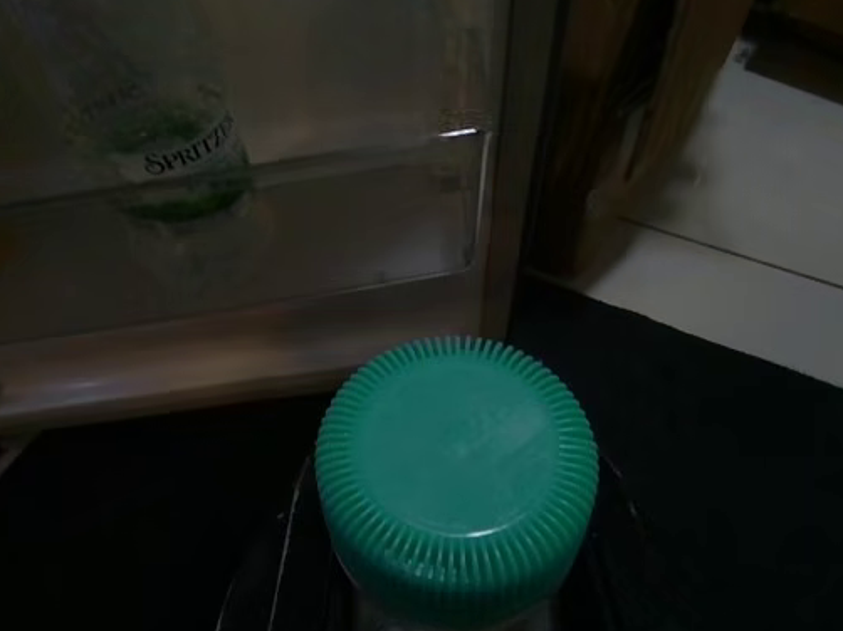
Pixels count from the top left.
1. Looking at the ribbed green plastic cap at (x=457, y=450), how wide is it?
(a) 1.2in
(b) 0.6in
(a) 1.2in
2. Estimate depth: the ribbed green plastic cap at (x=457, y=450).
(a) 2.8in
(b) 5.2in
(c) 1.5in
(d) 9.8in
(a) 2.8in
